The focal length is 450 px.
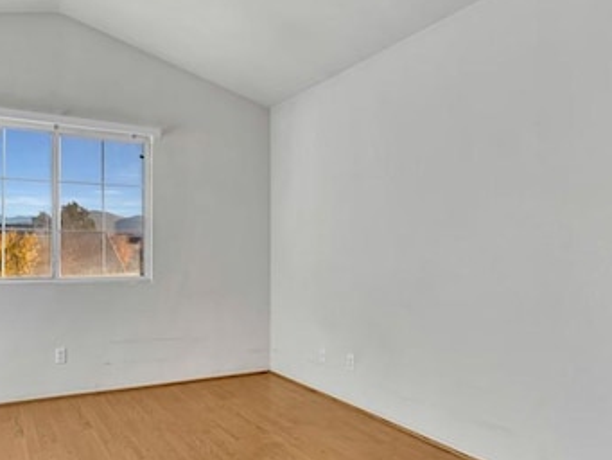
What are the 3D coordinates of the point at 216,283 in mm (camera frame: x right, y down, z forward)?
(-819, 470, 3911)

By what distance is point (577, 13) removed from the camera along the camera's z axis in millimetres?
2355

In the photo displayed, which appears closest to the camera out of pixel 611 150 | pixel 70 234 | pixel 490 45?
pixel 611 150

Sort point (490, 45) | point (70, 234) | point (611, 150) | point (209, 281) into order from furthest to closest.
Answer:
1. point (209, 281)
2. point (70, 234)
3. point (490, 45)
4. point (611, 150)

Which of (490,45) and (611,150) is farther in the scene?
(490,45)

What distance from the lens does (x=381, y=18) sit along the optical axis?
2.92 m

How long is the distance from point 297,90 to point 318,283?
1.62 meters

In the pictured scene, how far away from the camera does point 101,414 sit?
112 inches

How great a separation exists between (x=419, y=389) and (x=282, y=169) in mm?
2132

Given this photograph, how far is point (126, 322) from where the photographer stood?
11.2 feet

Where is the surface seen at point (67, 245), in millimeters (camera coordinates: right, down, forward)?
(-1852, 117, 3201)

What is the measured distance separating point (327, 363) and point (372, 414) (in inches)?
20.8

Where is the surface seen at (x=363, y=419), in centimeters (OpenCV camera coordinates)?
(34, 127, 315)

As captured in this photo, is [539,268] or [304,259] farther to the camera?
[304,259]

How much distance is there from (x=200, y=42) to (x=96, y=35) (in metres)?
0.86

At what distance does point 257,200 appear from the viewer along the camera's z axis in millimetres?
4208

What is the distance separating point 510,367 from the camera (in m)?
2.54

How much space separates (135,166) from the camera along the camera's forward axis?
3.58m

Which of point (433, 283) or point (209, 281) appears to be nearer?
point (433, 283)

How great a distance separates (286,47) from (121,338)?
2531 millimetres

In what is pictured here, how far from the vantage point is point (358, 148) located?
343 cm

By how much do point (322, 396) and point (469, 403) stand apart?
1219 mm

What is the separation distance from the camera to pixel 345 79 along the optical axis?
3532 mm
